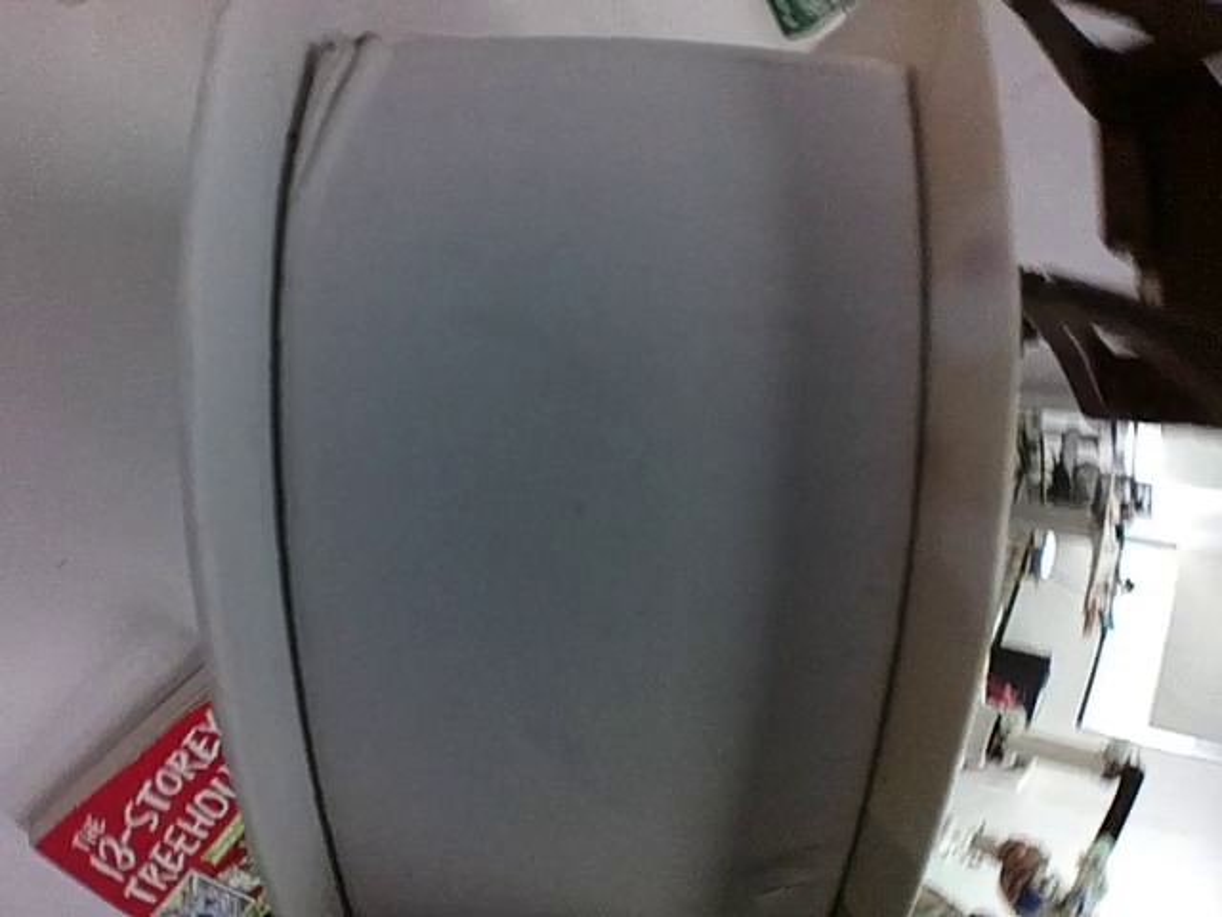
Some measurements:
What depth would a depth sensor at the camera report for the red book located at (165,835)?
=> 7.8 inches.
